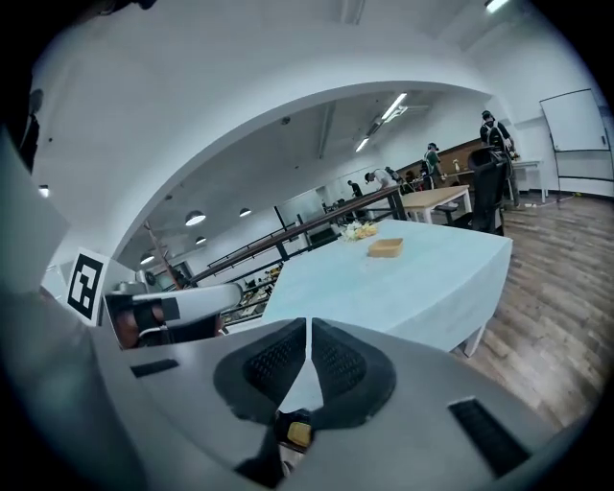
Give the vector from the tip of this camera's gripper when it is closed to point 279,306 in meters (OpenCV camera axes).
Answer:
(-0.124, 0.205, 0.503)

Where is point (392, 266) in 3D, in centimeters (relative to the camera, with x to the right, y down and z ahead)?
(33.2, 7.2, 53.0)

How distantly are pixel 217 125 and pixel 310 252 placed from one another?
1573 millimetres

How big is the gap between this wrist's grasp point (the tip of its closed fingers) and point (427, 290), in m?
0.41

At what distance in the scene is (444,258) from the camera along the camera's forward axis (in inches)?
15.80

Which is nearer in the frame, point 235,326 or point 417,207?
point 417,207

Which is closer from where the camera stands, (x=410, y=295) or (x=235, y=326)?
(x=410, y=295)

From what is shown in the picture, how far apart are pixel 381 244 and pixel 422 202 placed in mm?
1044

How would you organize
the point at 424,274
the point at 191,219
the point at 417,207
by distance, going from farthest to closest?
the point at 191,219 → the point at 417,207 → the point at 424,274

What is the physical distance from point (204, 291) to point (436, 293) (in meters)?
0.48

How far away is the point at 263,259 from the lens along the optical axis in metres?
6.91

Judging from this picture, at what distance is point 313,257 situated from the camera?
107.0cm

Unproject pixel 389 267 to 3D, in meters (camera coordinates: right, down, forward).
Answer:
(0.317, 0.076, 0.534)

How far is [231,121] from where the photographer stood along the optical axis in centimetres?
103.5

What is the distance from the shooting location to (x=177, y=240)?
4.67 meters

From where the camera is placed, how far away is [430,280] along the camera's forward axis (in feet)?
1.18

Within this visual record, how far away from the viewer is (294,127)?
3.28 m

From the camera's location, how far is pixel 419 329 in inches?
11.85

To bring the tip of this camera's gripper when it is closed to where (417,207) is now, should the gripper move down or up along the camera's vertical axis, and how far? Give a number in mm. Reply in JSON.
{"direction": "up", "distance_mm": 457}

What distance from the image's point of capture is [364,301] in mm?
425

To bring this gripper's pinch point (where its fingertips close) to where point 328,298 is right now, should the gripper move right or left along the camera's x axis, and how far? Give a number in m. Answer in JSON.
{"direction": "right", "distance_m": 0.078}

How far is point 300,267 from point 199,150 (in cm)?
154.3

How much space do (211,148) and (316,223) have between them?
1.34 meters

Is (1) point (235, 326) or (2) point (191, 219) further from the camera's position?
(2) point (191, 219)

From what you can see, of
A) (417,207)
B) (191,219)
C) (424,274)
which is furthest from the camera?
(191,219)

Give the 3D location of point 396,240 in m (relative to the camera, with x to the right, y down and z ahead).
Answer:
(0.422, -0.038, 0.642)

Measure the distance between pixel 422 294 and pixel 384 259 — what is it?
29.0 centimetres
